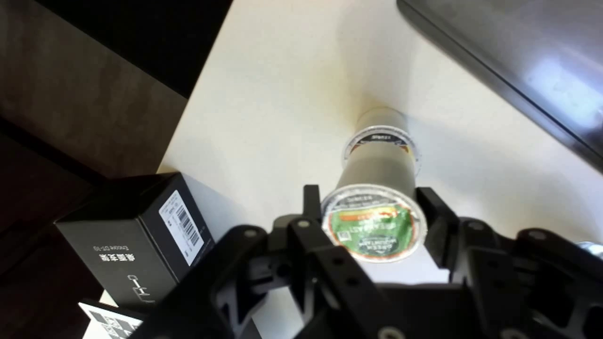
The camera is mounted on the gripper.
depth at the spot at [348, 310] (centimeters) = 7.5
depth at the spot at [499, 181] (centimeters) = 26.0
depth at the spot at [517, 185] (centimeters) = 26.0
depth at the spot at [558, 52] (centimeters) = 20.6
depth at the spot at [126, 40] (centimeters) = 122.1
